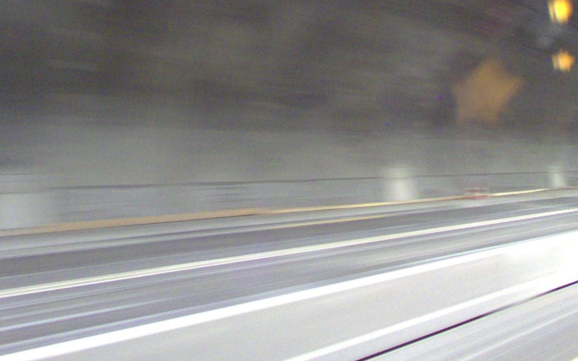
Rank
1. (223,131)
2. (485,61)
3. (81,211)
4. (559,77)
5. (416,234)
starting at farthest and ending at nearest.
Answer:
1. (559,77)
2. (485,61)
3. (223,131)
4. (81,211)
5. (416,234)

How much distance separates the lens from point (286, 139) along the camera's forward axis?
12.5 m

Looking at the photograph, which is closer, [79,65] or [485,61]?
[79,65]

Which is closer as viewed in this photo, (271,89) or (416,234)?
(416,234)

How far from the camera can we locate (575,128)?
2144cm

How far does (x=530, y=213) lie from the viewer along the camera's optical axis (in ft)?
40.1

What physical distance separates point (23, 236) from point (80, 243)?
4.21 feet

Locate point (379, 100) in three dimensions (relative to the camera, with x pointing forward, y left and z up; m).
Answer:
(14.06, -2.54, 2.16)

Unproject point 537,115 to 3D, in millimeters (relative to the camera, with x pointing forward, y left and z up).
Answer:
(19256, -9791, 2449)

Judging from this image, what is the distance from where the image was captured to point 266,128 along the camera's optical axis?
12.1 meters

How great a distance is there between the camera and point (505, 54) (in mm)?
15986

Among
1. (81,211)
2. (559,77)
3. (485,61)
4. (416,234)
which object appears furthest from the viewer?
(559,77)

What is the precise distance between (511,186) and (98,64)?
14894 mm

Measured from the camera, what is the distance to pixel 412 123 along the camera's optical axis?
598 inches

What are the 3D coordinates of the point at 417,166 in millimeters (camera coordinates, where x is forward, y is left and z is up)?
(15495, -3985, 429)

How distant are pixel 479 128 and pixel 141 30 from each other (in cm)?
1216

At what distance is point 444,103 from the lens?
15736 mm

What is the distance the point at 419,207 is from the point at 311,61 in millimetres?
4573

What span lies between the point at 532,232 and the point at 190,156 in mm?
7056

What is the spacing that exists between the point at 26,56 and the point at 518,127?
53.6ft

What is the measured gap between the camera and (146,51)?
32.8 feet

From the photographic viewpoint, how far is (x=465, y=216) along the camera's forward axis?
11635 mm

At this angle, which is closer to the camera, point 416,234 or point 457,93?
point 416,234
